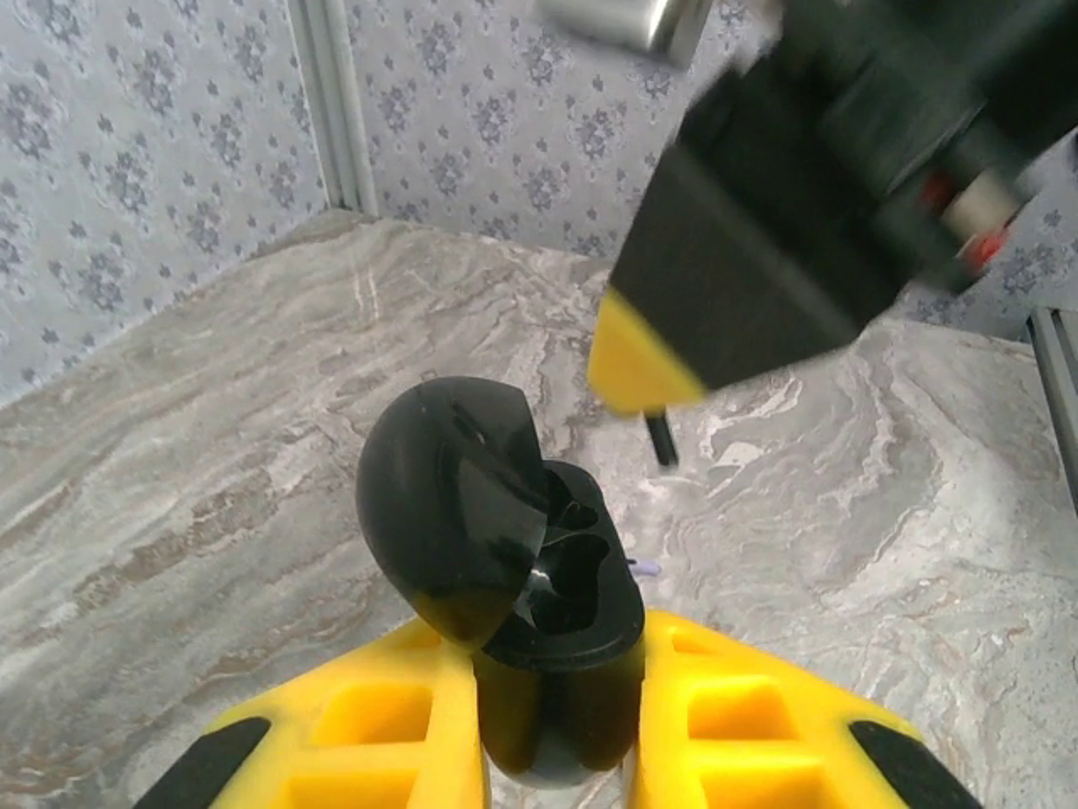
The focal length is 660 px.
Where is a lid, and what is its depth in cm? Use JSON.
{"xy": [450, 481], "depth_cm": 6.6}
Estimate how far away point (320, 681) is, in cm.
6.9
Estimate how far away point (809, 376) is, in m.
0.507
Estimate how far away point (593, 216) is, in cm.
70.9
